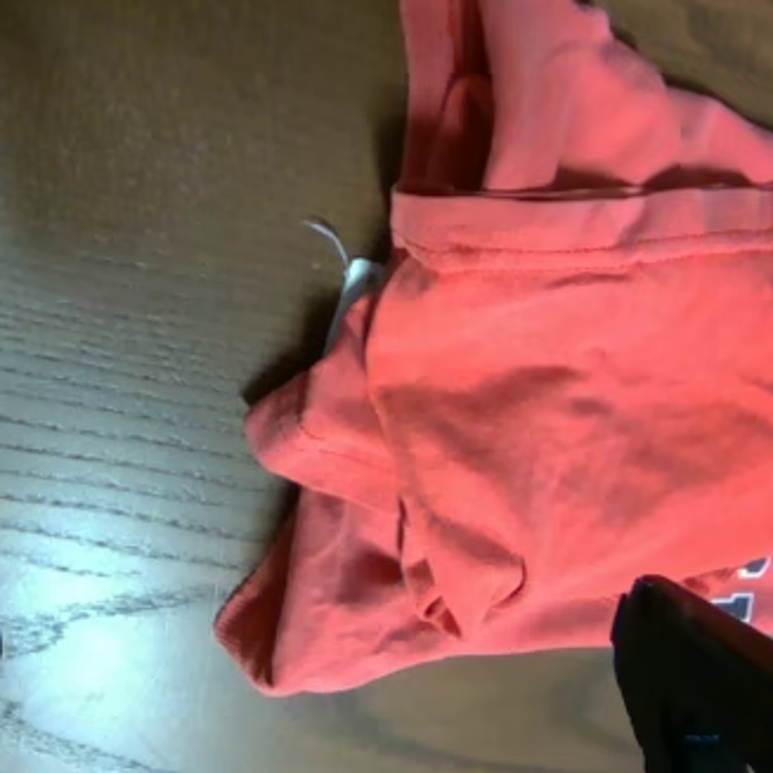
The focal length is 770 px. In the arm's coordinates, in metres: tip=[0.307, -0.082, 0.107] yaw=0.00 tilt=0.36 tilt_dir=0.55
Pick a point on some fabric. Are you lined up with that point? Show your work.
Fabric: pixel (684, 374)
Spot straight below the gripper: (168, 358)
Error right in the picture ≈ 0.151 m
Error up in the picture ≈ -0.011 m
Picture right, in the arm's axes = (cos(yaw), sin(yaw)) = (cos(0.00), sin(0.00)) = (1.000, 0.000)
Picture up, in the arm's axes = (-sin(yaw), cos(yaw)) = (0.000, 1.000)
Move = error right * picture right + error up * picture up = 0.151 * (1.000, 0.000) + (-0.011) * (0.000, 1.000) = (0.151, -0.011) m
Goal = tip + move = (0.307, -0.082) + (0.151, -0.011) = (0.458, -0.093) m
Distance to move = sqrt(0.151^2 + (-0.011)^2) = 0.151 m
Lined up (within 0.02 m)? 0.151 >= 0.02, so no
